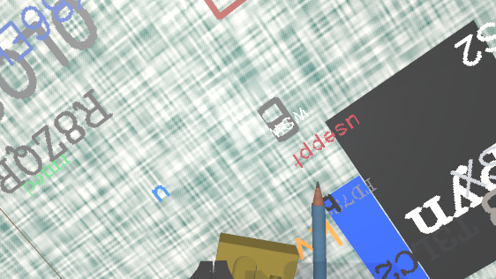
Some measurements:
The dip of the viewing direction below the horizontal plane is 81 deg.
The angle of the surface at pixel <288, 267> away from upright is 90 deg.
